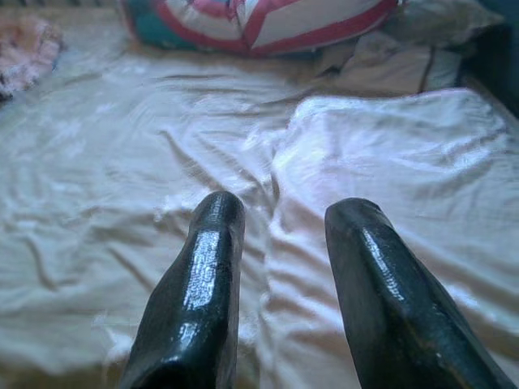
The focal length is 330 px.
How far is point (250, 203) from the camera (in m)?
0.513
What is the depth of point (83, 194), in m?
0.550
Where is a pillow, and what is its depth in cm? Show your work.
Location: (440, 23)
Edge pixels: (385, 23), (499, 23)
Apparent size = 499 - 385 = 114 px
True size ≈ 24.5 cm
Distance from the camera = focal length * true size / apparent size = 330 * 24.5 / 114 = 70.9 cm
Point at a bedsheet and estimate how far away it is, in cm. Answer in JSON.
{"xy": [114, 147], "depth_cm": 64.6}
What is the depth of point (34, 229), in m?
0.498
